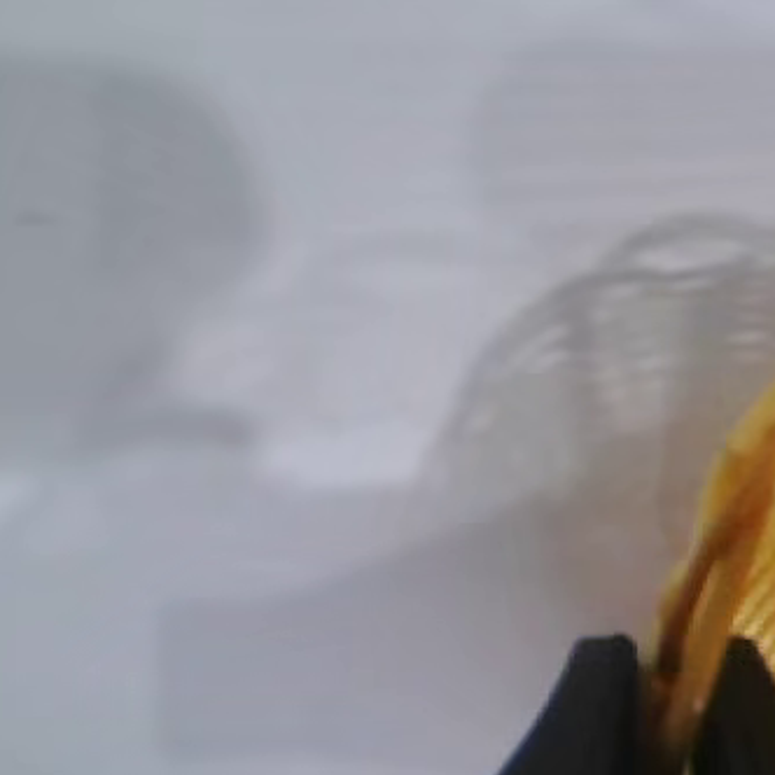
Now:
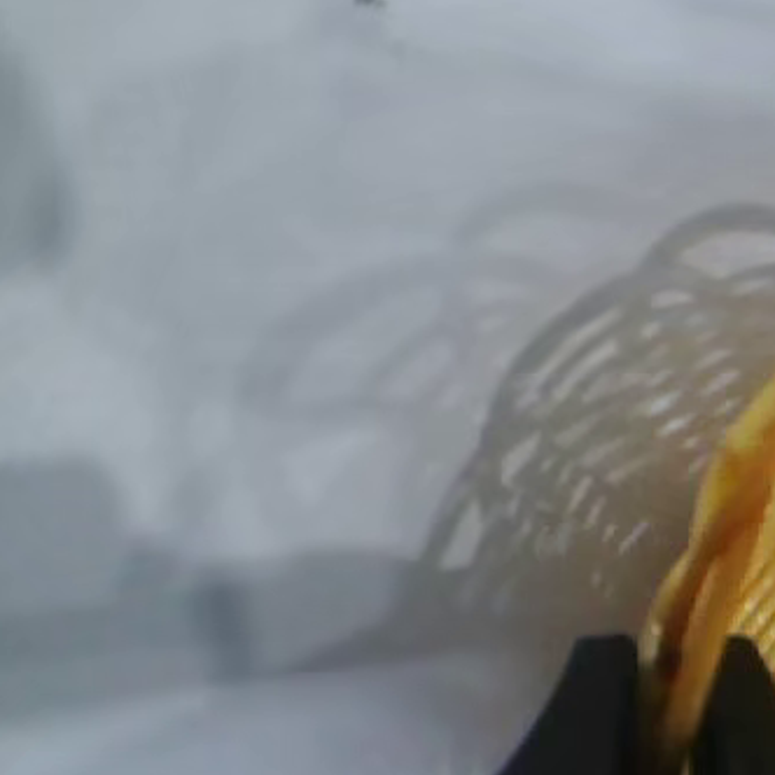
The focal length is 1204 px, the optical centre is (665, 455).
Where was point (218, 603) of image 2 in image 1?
out of view
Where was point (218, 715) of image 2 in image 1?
out of view
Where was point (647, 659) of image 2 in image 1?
on the gripper
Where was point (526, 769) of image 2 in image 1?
on the gripper
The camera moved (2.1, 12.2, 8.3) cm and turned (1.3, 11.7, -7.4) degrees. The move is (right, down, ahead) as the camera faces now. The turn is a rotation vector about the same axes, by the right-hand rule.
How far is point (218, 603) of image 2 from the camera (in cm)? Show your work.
In image 1: out of view, so can't triangulate
Depth by eye ≈ 13.7 cm
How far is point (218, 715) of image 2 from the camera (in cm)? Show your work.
In image 1: out of view, so can't triangulate
Depth by eye ≈ 13.7 cm
